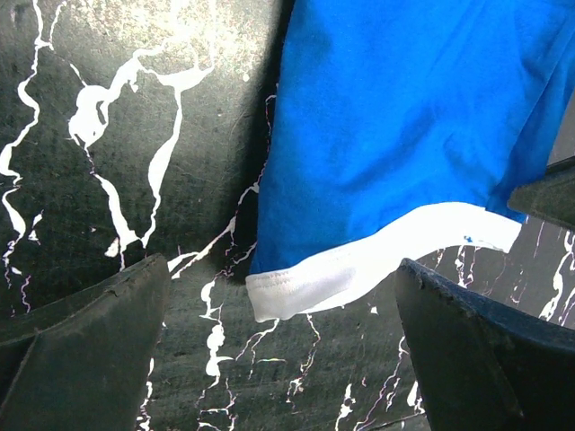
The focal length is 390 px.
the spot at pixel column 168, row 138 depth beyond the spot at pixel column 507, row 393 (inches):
2.8
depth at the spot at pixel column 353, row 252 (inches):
6.6
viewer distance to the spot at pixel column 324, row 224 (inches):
6.3
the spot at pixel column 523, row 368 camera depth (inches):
2.7
